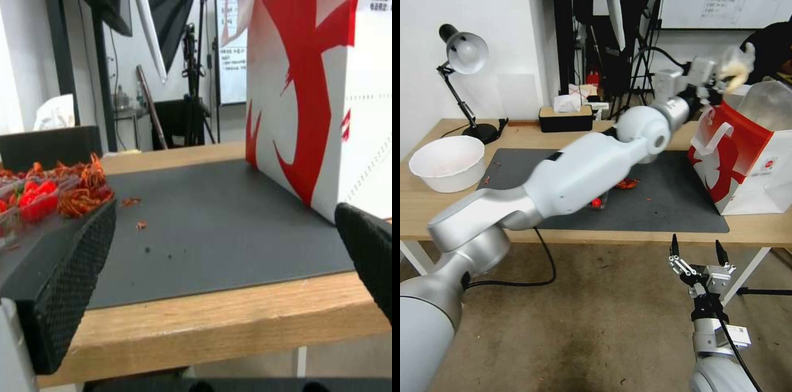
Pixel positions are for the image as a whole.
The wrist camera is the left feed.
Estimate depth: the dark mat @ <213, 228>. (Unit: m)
It's roughly 0.295m from the lens.
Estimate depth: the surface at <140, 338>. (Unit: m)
It's roughly 0.174m from the lens.
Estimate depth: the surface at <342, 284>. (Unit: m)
It's roughly 0.190m from the lens.
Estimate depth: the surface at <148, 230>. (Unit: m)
It's roughly 0.312m from the lens.
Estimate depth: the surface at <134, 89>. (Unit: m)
It's roughly 2.725m from the lens.
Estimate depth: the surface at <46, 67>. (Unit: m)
It's roughly 0.934m from the lens.
